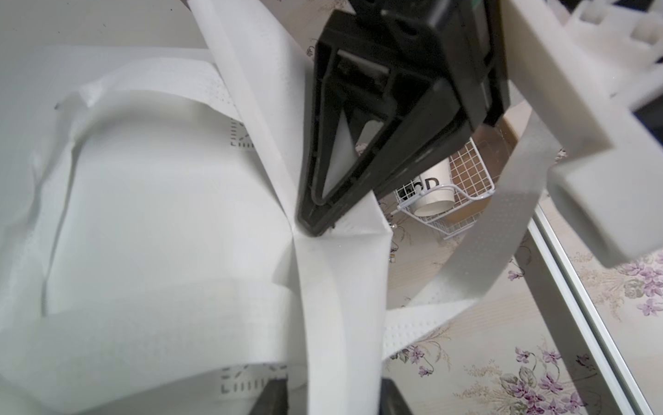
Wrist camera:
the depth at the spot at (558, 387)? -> 446 mm
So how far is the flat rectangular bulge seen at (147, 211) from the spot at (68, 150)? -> 46 mm
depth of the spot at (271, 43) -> 148 mm
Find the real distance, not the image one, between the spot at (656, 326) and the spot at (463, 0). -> 561 mm
